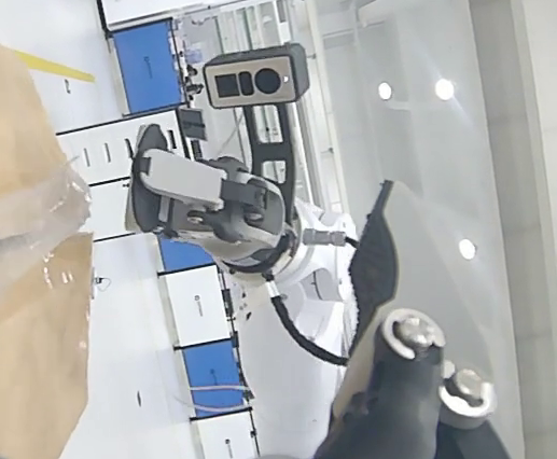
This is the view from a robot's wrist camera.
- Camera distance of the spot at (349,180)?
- Along the camera's viewing axis, the spot at (349,180) is 25.4 ft out.
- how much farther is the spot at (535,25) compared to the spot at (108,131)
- The camera's distance to the spot at (535,25) is greater than its distance to the spot at (108,131) by 8.0 ft.
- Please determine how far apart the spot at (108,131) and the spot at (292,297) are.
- Taking depth into account, the spot at (108,131) and the spot at (292,297) are 9.1 ft apart.
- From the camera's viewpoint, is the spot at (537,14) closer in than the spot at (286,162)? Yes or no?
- no
